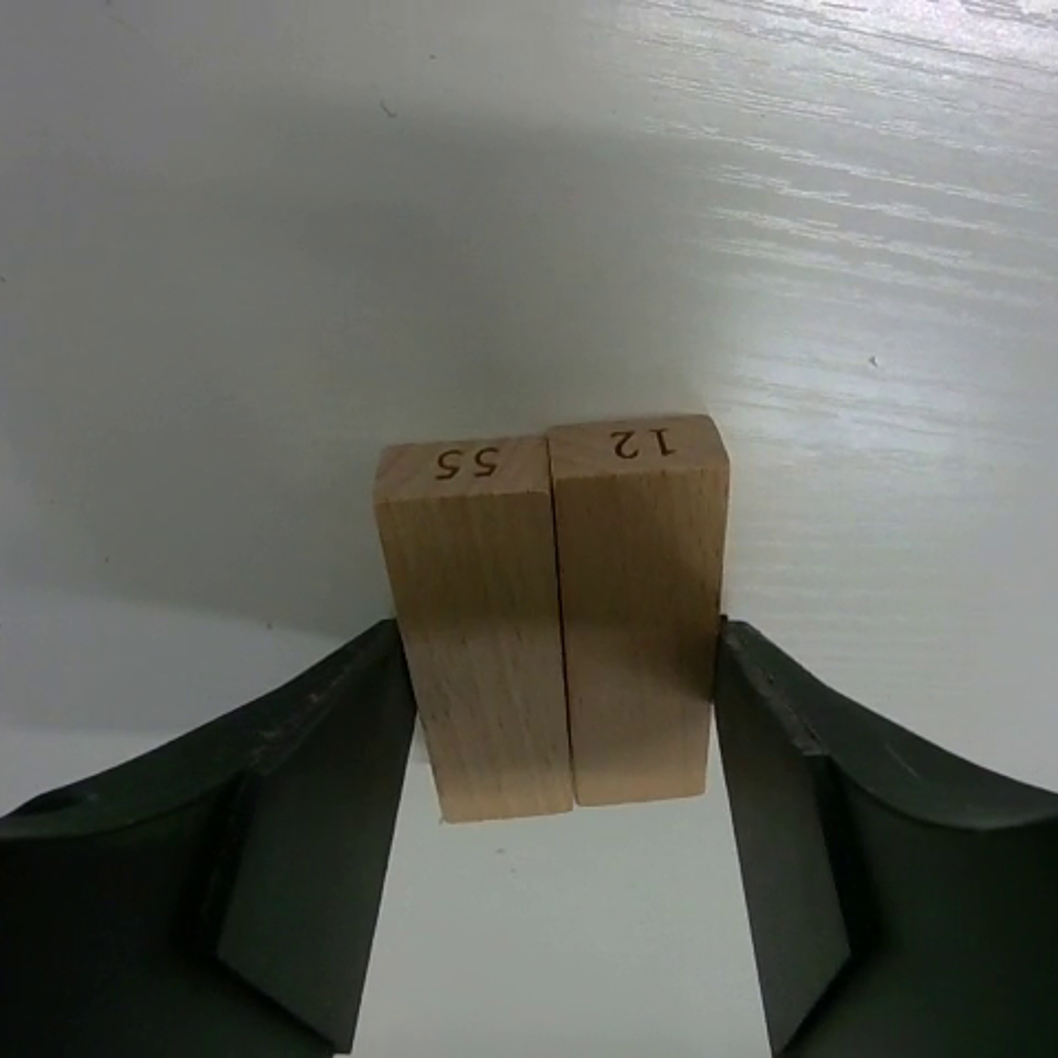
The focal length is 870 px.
For the block at (642, 486), the width is 0.9 inches.
